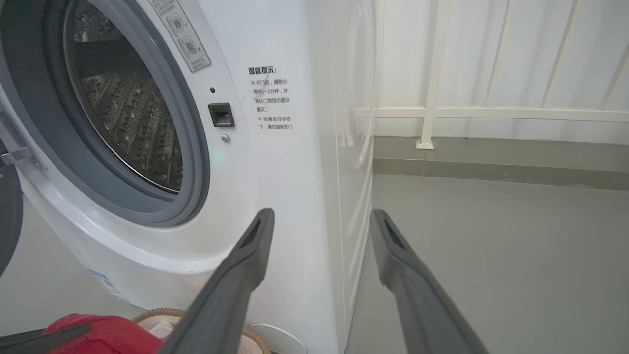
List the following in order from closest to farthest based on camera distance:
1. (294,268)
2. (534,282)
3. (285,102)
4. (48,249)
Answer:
1. (285,102)
2. (294,268)
3. (534,282)
4. (48,249)

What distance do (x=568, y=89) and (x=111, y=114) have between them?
4.916 feet

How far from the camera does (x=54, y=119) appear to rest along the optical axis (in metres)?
0.36

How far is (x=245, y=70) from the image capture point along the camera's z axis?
0.584 feet

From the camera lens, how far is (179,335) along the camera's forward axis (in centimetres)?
5.8

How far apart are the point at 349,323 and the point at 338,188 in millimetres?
307

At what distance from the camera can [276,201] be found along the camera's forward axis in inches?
9.47

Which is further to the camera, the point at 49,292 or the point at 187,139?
the point at 49,292

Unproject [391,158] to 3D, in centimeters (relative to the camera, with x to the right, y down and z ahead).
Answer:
(33.4, -16.9, 103.2)

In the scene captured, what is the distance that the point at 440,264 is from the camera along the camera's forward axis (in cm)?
64.2

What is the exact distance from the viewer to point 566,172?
838mm

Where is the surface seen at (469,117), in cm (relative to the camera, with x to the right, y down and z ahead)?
(64.9, -33.3, 98.4)

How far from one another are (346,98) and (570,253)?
2.605 feet

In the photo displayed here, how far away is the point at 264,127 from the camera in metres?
0.20

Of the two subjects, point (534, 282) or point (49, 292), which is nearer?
point (534, 282)

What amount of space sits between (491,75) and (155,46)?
119.1 cm

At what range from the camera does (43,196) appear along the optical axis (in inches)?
16.24
